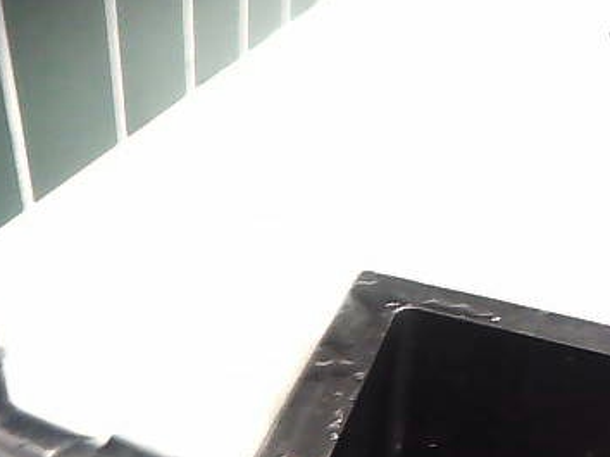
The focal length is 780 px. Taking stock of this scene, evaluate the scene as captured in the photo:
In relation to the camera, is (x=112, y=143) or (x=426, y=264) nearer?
(x=112, y=143)

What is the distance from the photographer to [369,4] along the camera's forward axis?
799mm

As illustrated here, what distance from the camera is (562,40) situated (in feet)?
2.513

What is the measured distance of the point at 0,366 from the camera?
17.5cm

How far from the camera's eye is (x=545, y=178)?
50.6 centimetres

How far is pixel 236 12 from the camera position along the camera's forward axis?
494mm

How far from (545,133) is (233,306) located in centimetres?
30.5

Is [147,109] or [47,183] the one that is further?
[147,109]

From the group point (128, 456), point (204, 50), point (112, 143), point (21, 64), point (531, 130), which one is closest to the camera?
point (128, 456)

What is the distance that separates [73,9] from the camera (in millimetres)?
329

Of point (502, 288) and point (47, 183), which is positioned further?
point (502, 288)

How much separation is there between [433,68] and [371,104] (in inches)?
4.23

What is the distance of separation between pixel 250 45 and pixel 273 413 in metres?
0.297

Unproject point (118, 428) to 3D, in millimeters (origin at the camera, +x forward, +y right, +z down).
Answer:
(292, -72, 77)

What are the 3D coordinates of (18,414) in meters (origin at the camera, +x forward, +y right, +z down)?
(0.172, -0.065, 0.042)

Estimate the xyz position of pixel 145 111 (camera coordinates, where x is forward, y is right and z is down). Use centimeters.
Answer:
(40.5, -8.3, -6.1)

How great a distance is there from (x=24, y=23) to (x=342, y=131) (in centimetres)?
29.5

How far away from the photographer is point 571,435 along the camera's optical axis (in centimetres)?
36.6

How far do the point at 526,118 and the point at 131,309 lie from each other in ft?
1.172

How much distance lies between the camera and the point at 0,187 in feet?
0.999

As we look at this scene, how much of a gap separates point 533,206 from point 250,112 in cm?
18.6

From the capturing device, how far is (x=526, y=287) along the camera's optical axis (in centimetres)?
39.6

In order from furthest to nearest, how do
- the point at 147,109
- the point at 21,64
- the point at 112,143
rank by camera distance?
the point at 147,109 → the point at 112,143 → the point at 21,64
